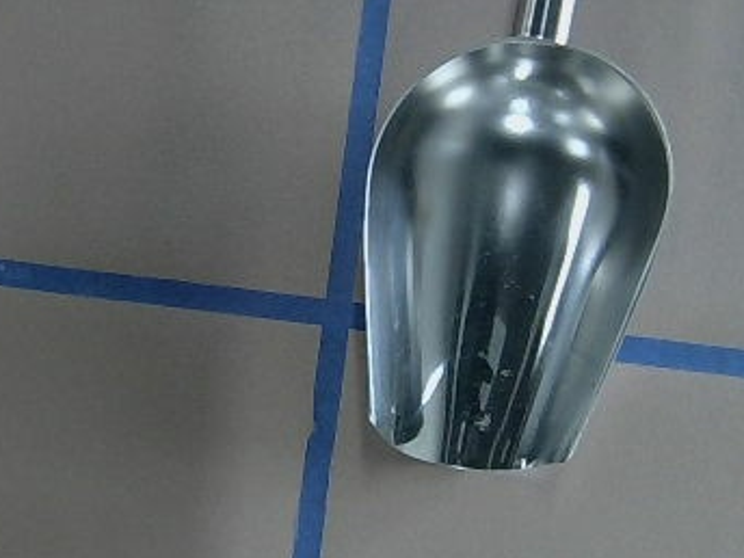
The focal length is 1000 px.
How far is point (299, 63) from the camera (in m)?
0.372
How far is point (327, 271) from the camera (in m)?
0.367
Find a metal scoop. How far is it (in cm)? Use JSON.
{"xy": [515, 280], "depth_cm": 33.2}
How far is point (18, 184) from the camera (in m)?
0.376
